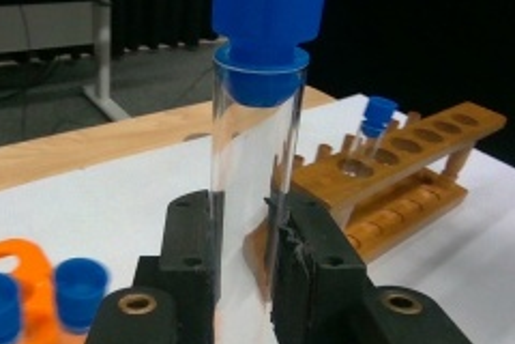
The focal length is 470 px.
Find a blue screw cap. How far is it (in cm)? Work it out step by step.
Pixel: (82, 274)
Edge pixels: (81, 259), (81, 332)
Size in the image = 332 - 259 = 73 px
True size ≈ 2.2 cm
Distance from the camera = focal length · true size / size in the image = 470 · 2.2 / 73 = 14.2 cm
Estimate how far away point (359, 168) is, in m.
0.28
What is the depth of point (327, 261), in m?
0.07
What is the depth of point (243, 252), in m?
0.08
